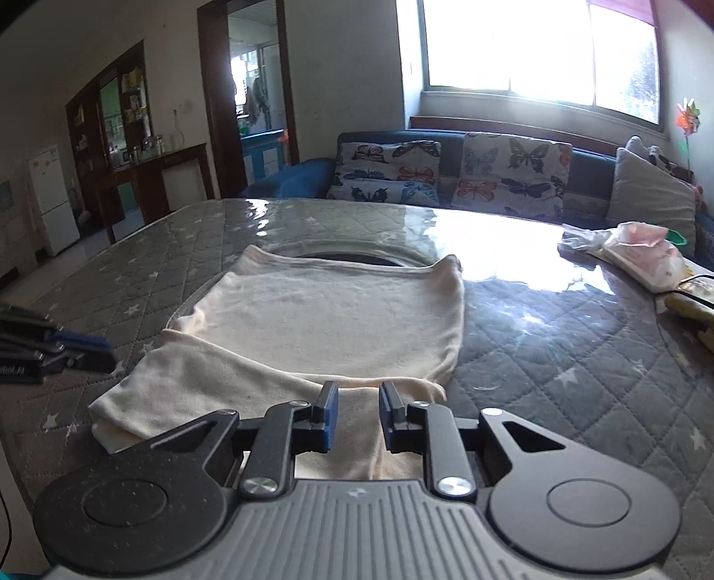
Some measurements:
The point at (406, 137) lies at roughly 72.2 inches from the camera.
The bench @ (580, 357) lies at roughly 9.9 inches from the camera.
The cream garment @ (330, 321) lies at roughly 12.7 inches from the camera.
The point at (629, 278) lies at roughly 14.2 inches from the camera.
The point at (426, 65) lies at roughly 86.4 inches from the camera.
